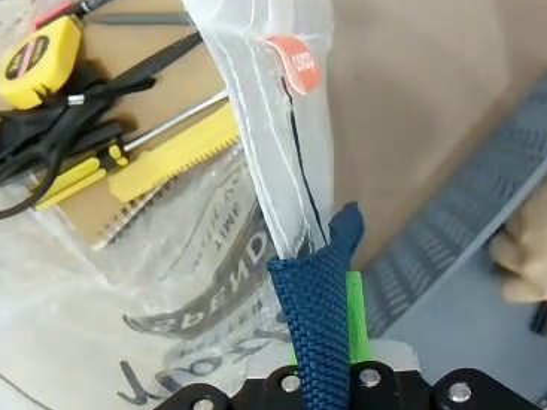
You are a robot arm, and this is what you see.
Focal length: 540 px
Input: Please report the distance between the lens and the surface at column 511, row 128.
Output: 327 mm
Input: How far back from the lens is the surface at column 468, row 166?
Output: 355 mm
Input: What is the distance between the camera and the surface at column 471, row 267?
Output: 375 mm
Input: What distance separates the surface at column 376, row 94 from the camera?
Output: 356 mm
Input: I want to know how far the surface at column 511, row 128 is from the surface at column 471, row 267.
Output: 107 mm
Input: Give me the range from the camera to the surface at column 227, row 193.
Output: 369 mm
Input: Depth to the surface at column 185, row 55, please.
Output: 354 mm
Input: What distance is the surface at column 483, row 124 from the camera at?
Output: 357 mm
